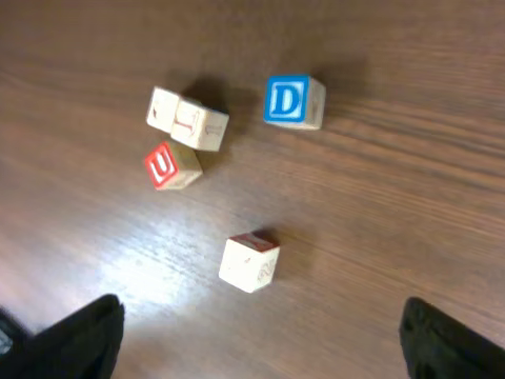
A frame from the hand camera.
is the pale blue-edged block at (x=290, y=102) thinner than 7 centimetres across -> yep
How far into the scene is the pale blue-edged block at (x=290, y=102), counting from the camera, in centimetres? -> 21.9 centimetres, roughly.
